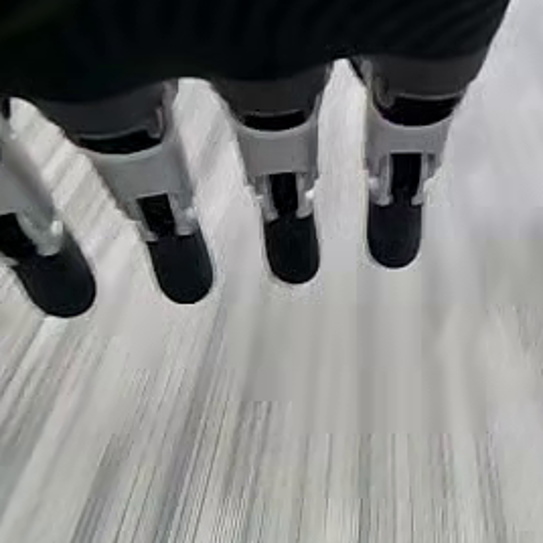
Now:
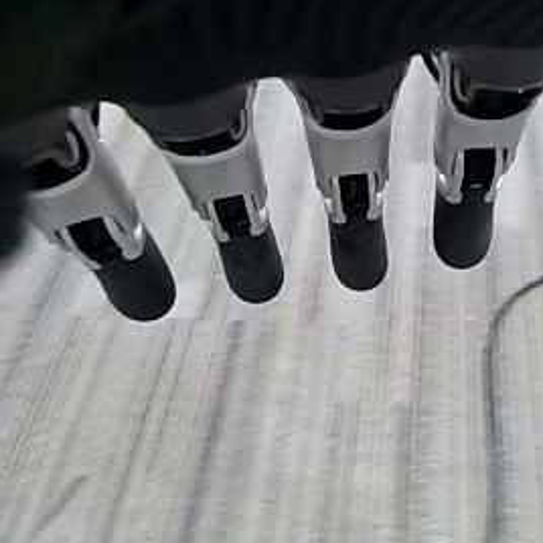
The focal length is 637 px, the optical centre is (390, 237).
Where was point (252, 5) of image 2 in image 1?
on the gripper
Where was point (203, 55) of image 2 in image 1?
on the gripper
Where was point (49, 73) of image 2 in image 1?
on the gripper
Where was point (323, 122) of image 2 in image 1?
on the gripper
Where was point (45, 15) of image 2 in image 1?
on the gripper
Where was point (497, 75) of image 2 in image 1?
on the gripper
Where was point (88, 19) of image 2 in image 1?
on the gripper
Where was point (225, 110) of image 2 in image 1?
on the gripper
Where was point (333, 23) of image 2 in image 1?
on the gripper
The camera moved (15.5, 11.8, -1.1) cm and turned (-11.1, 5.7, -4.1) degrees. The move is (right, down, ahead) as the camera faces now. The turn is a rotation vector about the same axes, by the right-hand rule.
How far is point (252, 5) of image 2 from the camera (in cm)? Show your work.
Match in image 1: it moves with the camera, so can't triangulate
Depth by eye: about 5.6 cm
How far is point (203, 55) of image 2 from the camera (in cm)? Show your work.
Match in image 1: it moves with the camera, so can't triangulate
Depth by eye: about 6.0 cm
